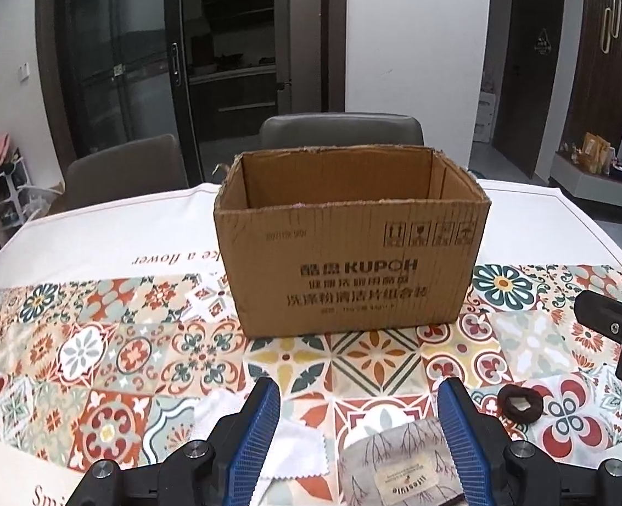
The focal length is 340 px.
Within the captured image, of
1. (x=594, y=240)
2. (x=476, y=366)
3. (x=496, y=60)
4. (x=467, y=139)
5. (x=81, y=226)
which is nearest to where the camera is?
(x=476, y=366)

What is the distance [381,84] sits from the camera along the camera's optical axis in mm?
1272

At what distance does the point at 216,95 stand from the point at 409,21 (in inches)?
97.65

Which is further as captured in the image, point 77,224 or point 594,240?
point 77,224

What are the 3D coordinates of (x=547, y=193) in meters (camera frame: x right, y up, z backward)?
(0.520, 0.154, -0.618)

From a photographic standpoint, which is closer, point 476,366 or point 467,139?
point 476,366

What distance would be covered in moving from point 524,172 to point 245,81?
276.8 cm

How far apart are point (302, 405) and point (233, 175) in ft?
0.756

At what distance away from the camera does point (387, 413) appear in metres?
0.262

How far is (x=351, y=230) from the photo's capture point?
0.264 metres

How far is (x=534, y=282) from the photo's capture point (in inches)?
15.08

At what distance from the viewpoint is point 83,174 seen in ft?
2.338

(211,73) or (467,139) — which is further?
(211,73)

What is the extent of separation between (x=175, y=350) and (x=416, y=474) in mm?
272

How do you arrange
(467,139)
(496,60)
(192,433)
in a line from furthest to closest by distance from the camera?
(496,60)
(467,139)
(192,433)

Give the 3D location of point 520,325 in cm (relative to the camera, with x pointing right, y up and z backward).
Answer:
(23.8, -7.8, -32.5)

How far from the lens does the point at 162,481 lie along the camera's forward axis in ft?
0.202

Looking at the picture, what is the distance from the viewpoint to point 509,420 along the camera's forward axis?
23.6 centimetres

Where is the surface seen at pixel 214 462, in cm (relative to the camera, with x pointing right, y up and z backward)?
(-2.7, -5.2, -7.2)

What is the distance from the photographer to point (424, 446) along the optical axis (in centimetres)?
21.2

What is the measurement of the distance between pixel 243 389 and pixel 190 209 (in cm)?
41.4

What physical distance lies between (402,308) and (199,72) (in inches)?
145.56

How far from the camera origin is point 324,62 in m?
1.276
